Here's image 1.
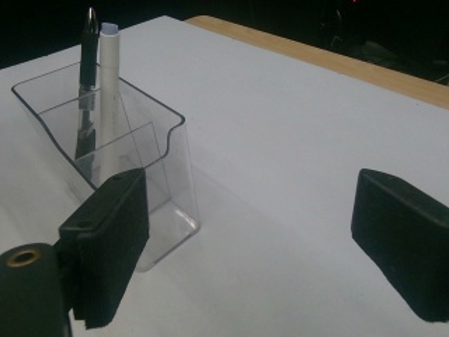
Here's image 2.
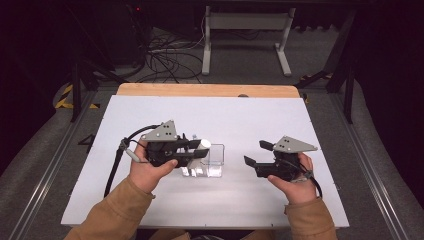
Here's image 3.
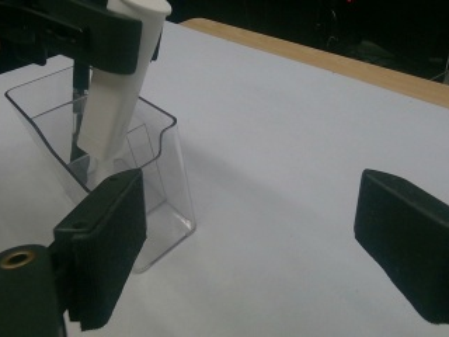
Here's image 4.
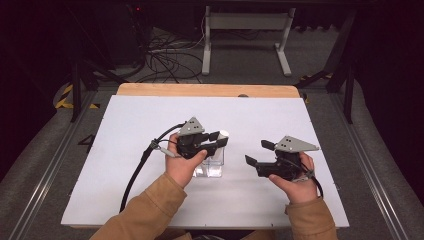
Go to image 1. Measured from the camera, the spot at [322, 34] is 166 cm away.
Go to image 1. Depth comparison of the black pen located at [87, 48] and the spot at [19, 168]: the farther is the spot at [19, 168].
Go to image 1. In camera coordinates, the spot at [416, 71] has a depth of 172 cm.
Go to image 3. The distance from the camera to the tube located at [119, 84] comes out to 14 cm.
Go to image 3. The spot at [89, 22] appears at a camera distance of 12 cm.
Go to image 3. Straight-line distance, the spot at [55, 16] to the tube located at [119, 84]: 4 cm.
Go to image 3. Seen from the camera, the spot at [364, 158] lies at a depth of 29 cm.
